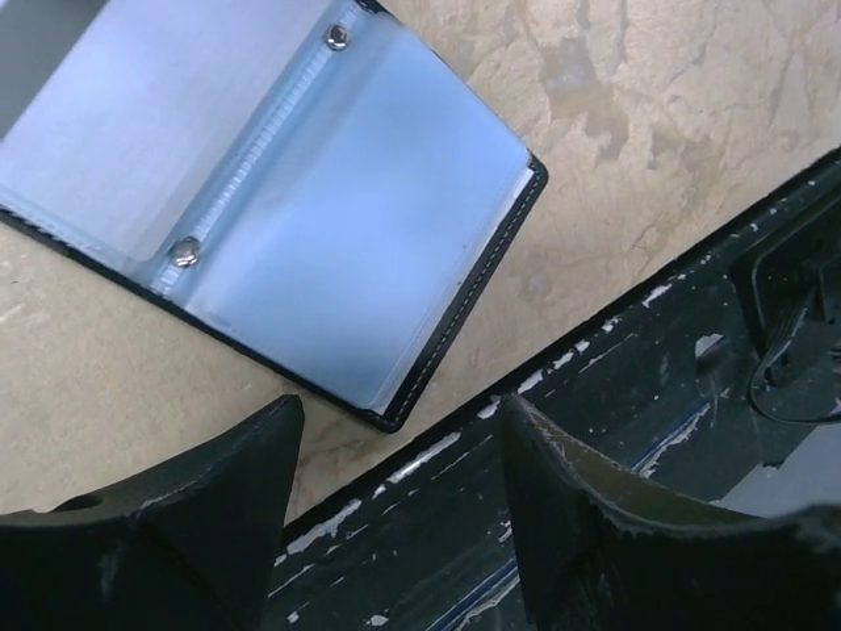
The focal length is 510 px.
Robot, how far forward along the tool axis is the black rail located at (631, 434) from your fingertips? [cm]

2.6

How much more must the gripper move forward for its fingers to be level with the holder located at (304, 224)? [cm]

3.1

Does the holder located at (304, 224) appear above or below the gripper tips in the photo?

above

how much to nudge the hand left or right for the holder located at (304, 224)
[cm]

left 2.5

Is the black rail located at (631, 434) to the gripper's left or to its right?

right

